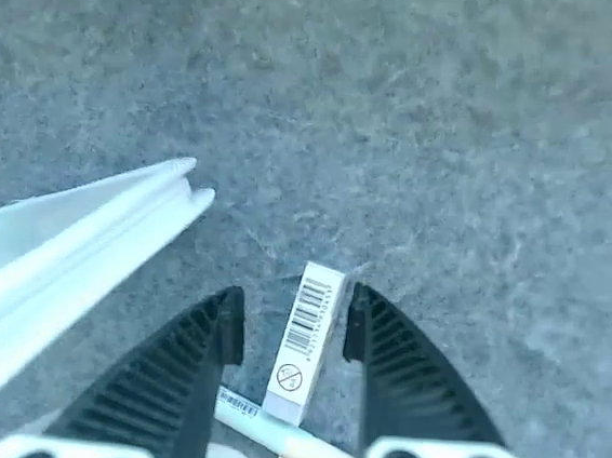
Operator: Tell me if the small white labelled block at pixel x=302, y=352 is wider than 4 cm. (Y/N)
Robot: N
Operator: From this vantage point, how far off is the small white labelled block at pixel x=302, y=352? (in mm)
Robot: 183 mm
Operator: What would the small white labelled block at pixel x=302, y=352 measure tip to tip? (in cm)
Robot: 6 cm
